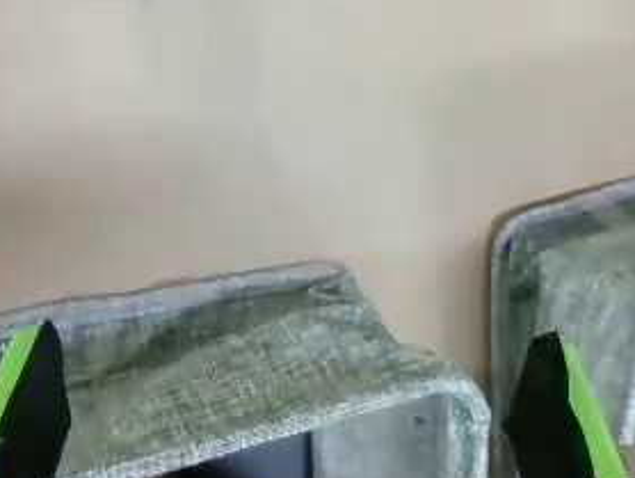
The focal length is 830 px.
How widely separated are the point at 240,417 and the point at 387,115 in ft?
0.65

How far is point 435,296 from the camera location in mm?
464

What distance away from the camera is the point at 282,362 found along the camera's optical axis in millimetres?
335

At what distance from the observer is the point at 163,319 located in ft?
1.25

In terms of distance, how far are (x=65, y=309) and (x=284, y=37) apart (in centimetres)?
16.6

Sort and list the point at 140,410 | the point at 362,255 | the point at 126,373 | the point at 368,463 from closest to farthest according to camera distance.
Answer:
the point at 140,410 → the point at 126,373 → the point at 368,463 → the point at 362,255

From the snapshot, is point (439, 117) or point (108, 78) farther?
point (439, 117)

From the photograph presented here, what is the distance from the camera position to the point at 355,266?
43.5 centimetres

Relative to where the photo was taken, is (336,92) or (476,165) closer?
(336,92)

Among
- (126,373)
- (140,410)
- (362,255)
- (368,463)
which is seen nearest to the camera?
(140,410)

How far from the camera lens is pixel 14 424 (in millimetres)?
119

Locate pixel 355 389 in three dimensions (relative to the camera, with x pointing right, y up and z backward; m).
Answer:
(0.015, -0.057, -0.310)

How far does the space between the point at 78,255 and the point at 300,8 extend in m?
0.16

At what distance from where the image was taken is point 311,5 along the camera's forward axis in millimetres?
397

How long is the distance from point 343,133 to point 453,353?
14.9 centimetres

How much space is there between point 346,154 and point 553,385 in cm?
29.4

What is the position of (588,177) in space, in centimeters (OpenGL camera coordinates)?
(17.4, 3.7, -51.3)

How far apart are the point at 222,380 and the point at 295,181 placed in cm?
12.4

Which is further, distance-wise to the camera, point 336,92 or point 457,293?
point 457,293

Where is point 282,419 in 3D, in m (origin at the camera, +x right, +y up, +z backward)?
(-0.012, -0.064, -0.291)

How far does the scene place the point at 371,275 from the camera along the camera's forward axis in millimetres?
440

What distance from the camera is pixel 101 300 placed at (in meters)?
0.37

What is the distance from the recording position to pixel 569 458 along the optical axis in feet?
0.40
